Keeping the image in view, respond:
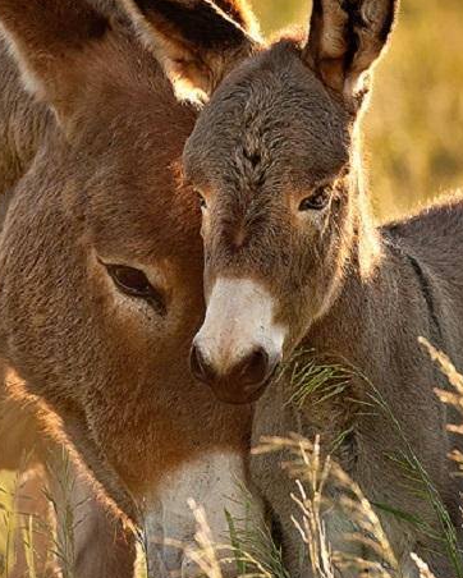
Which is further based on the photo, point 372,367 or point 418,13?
point 418,13

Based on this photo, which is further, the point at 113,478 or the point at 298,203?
the point at 113,478

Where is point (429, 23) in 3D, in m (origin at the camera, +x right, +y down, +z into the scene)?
(1.61, -2.16, 29.48)

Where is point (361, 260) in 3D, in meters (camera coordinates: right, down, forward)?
(0.27, -0.06, 7.48)

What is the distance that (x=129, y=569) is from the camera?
31.1 ft

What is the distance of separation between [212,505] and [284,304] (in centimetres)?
75

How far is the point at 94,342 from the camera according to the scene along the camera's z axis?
25.5 ft

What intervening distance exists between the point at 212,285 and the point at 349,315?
3.77ft

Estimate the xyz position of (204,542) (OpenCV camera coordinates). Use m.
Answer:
(-0.05, 0.44, 6.24)

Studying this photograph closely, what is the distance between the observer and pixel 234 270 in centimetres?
623

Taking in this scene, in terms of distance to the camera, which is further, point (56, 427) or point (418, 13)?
point (418, 13)

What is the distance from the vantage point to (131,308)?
753 cm

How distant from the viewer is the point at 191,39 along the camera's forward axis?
7.19 meters

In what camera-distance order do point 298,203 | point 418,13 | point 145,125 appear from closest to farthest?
point 298,203 → point 145,125 → point 418,13

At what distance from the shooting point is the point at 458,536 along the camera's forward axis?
791 centimetres

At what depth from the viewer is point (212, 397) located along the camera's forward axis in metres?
7.23

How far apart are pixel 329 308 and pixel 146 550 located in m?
0.61

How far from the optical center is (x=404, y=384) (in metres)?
7.86

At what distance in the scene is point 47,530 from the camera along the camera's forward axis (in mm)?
8381

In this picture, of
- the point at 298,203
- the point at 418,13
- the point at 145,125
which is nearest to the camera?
the point at 298,203

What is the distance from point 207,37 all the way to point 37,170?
3.92ft

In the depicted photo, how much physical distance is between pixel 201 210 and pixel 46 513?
4115 millimetres

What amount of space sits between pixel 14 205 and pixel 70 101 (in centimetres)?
35
